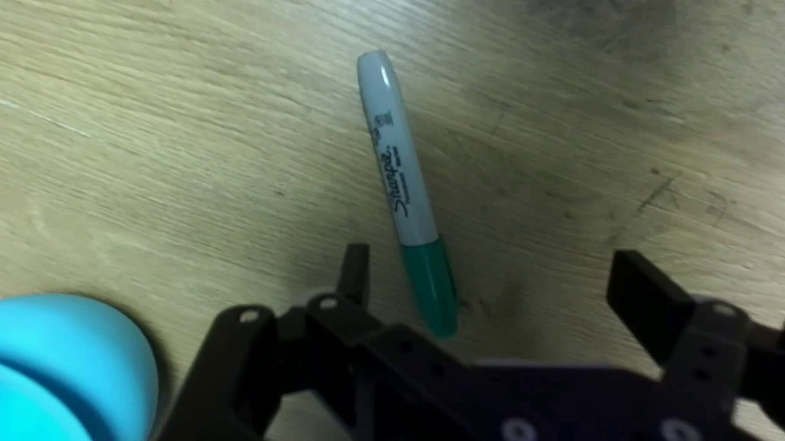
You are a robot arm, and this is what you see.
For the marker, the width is 1.9 cm.
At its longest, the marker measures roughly 14.1 cm.
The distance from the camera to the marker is 20.7 cm.
